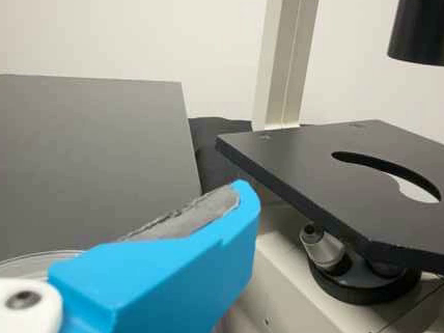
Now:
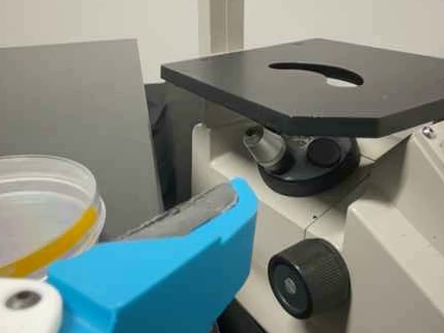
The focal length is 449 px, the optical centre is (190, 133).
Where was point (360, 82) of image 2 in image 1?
[436, 194]
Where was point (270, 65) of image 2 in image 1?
[333, 154]
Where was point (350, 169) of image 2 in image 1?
[410, 284]
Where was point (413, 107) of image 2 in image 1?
out of view
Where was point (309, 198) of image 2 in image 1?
[364, 309]
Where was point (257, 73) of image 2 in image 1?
[318, 161]
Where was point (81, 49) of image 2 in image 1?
[126, 88]
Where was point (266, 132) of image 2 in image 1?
[326, 234]
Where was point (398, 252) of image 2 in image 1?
out of view
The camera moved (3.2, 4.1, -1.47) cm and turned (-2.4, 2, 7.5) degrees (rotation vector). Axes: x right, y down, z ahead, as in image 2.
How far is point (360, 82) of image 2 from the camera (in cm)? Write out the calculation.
Match in image 1: (436, 194)
Lens distortion: small
Corrected for the turn = (436, 194) rotated by (2.4, -2, -7.5) degrees = (420, 143)
Disparity in y = 143 - 82 = 61 px
Pixels from centre = 143 - 133 = 10 px
Depth = (focal length × move down - pixels from centre × move ahead) / disparity = (449 × 4.1 - 10 × (-1.47)) / 61 = (1840.9 - (-14.7)) / 61 = 1855.6 / 61 = 30.4 cm
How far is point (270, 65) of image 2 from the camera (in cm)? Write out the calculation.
Match in image 1: (333, 154)
Lens distortion: small
Corrected for the turn = (333, 154) rotated by (2.4, -2, -7.5) degrees = (316, 117)
Disparity in y = 117 - 65 = 52 px
Pixels from centre = 117 - 133 = -16 px
Depth = (focal length × move down - pixels from centre × move ahead) / disparity = (449 × 4.1 - (-16) × (-1.47)) / 52 = (1840.9 - 23.52) / 52 = 1817.38 / 52 = 34.9 cm
